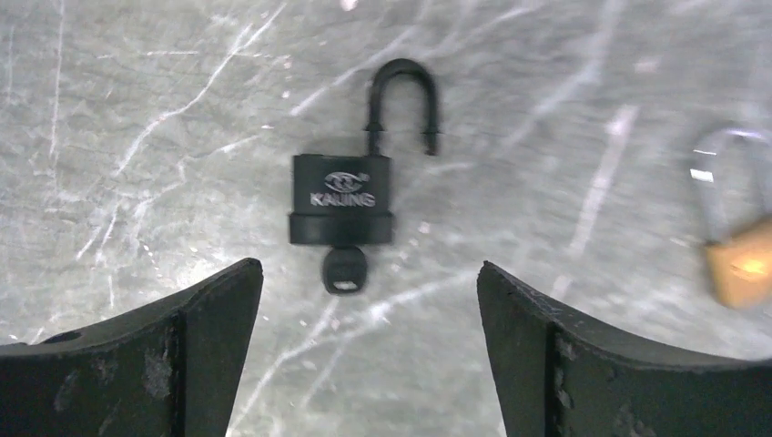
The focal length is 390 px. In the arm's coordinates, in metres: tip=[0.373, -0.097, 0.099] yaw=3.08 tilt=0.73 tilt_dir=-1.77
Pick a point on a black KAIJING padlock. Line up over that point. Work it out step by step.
Black KAIJING padlock: pixel (341, 218)
Where the gripper would land: (359, 235)
Gap right in the image ≈ -0.010 m
Gap up in the image ≈ 0.009 m
Image right, in the arm's axes = (cos(yaw), sin(yaw)) = (cos(3.08), sin(3.08)) = (-0.998, 0.062)
Image up, in the arm's axes = (-sin(yaw), cos(yaw)) = (-0.062, -0.998)
Move = gap right × image right + gap up × image up = -0.010 × (-0.998, 0.062) + 0.009 × (-0.062, -0.998) = (0.009, -0.010) m
Goal = tip + move = (0.373, -0.097) + (0.009, -0.010) = (0.382, -0.107) m
Length of the move = √(0.009² + (-0.010)²) = 0.013 m
Lined up to begin with (within 0.02 m)? 0.013 < 0.02, so yes
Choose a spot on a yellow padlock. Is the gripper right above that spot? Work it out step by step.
Yellow padlock: pixel (738, 254)
Where the gripper would land: (359, 235)
Gap right in the image ≈ 0.245 m
Gap up in the image ≈ -0.017 m
Image right, in the arm's axes = (cos(yaw), sin(yaw)) = (cos(3.08), sin(3.08)) = (-0.998, 0.062)
Image up, in the arm's axes = (-sin(yaw), cos(yaw)) = (-0.062, -0.998)
Move = gap right × image right + gap up × image up = 0.245 × (-0.998, 0.062) + (-0.017) × (-0.062, -0.998) = (-0.243, 0.032) m
Goal = tip + move = (0.373, -0.097) + (-0.243, 0.032) = (0.130, -0.065) m
Length of the move = √((-0.243)² + 0.032²) = 0.245 m
Lined up (within 0.02 m)? 0.245 ≥ 0.02, so no
